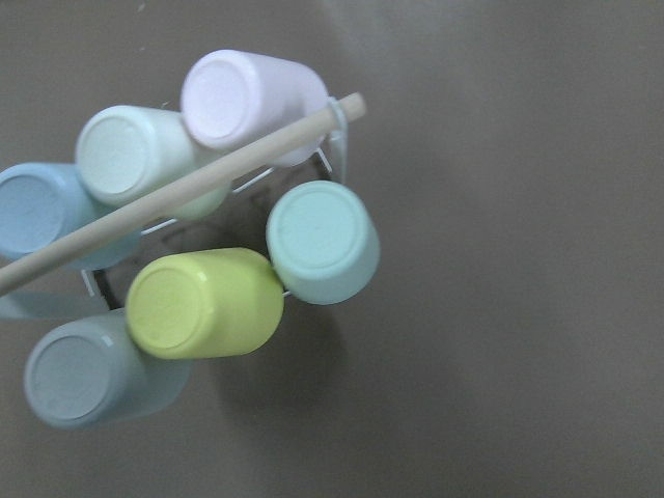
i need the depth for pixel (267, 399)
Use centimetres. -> Its depth is about 41.7 cm.
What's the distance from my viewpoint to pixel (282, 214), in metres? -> It's roughly 0.269 m from the lens.
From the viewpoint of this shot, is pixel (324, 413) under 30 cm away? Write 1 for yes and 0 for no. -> 0
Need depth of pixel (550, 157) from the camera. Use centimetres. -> About 38.9 cm from the camera.
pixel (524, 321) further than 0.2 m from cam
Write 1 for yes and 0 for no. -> 1
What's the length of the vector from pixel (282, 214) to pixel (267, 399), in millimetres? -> Roughly 211 mm.
